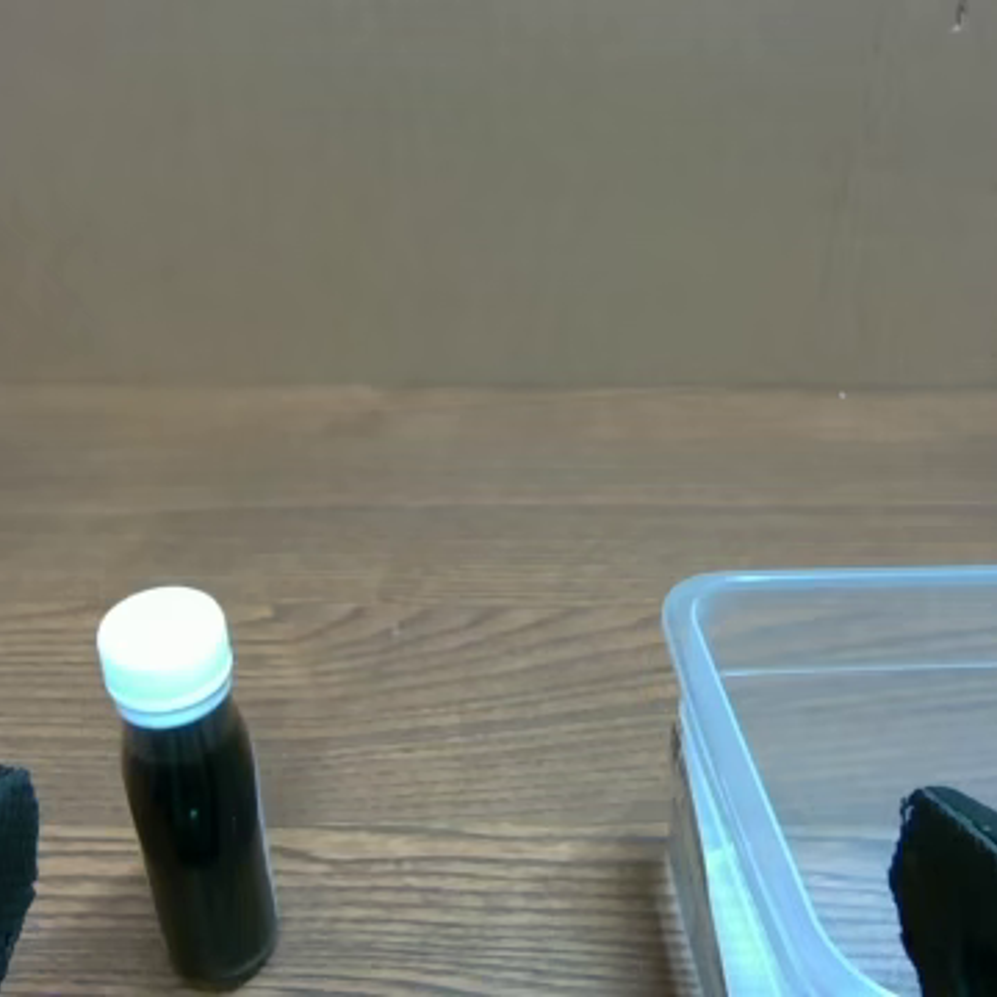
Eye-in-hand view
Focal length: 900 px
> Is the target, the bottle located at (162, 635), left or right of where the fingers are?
Left for the bottle located at (162, 635).
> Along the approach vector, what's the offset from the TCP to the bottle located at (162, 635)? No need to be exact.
About 10 centimeters, forward only.
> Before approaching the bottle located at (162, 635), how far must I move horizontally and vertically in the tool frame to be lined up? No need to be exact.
It's 7 centimeters left and 5 centimeters down.
